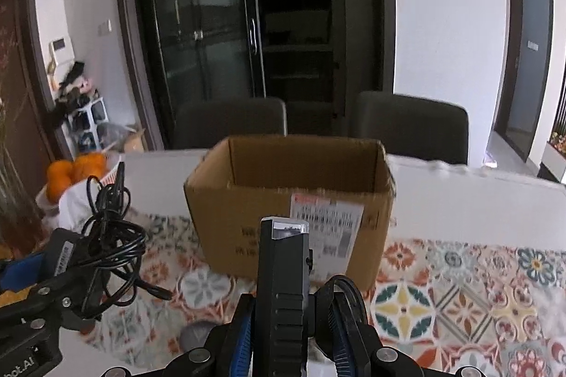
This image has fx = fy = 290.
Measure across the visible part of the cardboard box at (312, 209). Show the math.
Real size ≈ 23.0 cm
Edge pixels: (185, 196), (390, 217)
Size in pixels = √((390 - 185)² + (217 - 196)²) = 206 px
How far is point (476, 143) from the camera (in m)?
1.349
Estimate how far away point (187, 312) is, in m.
0.363
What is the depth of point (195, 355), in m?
0.075
